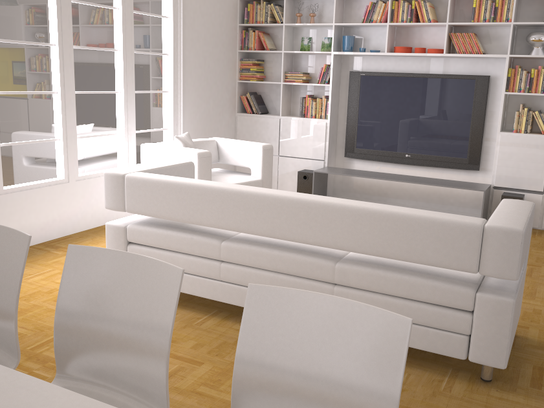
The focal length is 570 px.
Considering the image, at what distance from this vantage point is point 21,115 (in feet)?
15.8

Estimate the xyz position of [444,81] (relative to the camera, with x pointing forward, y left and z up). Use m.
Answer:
(6.57, -1.99, 1.41)

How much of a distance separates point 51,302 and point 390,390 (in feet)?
9.70

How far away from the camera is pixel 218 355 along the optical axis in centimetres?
315

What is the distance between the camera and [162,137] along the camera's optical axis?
647 centimetres

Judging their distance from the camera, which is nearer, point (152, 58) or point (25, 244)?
point (25, 244)

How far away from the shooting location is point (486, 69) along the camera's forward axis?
21.1 feet

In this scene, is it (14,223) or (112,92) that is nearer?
(14,223)

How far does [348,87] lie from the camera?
721cm

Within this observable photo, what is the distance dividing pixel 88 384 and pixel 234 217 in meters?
1.61

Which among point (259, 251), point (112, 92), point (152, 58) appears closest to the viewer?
point (259, 251)

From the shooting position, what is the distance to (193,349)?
322 cm

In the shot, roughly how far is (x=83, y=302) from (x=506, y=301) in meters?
1.96

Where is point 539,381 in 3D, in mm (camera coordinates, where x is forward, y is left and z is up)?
(2977, -1408, -932)

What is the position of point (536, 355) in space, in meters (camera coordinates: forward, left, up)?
(3.26, -1.52, -0.87)

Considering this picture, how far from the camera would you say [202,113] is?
701cm

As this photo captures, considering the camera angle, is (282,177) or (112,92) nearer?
(112,92)

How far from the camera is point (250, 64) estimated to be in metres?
7.57

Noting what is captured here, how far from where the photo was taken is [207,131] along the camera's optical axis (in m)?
7.17

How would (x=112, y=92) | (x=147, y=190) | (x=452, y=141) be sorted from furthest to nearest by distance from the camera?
(x=452, y=141), (x=112, y=92), (x=147, y=190)

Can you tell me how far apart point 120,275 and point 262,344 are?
56 centimetres

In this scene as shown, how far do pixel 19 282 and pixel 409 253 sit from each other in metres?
1.84

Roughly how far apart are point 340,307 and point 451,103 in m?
5.56
